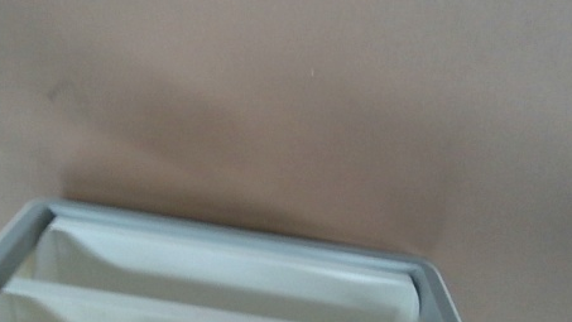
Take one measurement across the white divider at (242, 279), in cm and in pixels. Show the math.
Real size ≈ 25.2 cm
Edges: (38, 247), (418, 307)
Size in the image = sqrt((418 - 38)^2 + (307 - 247)^2) = 385 px
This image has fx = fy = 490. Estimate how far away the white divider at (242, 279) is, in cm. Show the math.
Depth = focal length * real size / size in the image = 490 * 25.2 / 385 = 32.1 cm
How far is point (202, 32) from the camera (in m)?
0.279
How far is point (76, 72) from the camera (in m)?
0.298
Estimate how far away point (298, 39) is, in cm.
27.6
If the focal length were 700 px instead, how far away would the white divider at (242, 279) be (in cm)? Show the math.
Depth = focal length * real size / size in the image = 700 * 25.2 / 385 = 45.8 cm
